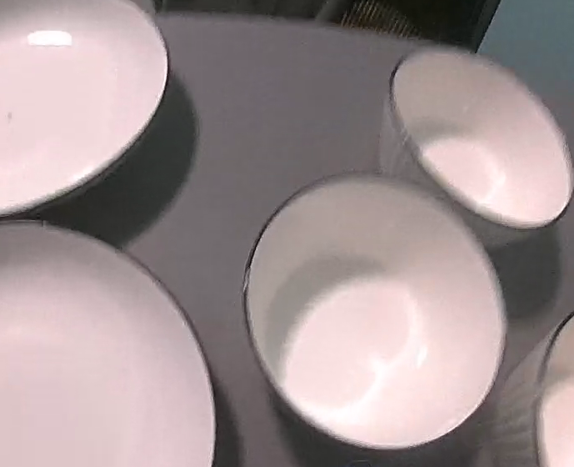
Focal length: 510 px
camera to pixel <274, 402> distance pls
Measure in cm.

About 21.4 centimetres.

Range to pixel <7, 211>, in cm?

About 19.3 centimetres.

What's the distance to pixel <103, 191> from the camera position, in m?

About 0.243 metres.

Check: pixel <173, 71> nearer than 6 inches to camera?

No.

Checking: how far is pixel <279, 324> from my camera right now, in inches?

About 8.6 inches.

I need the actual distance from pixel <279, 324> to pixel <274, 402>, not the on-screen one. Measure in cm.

About 3.4 centimetres.

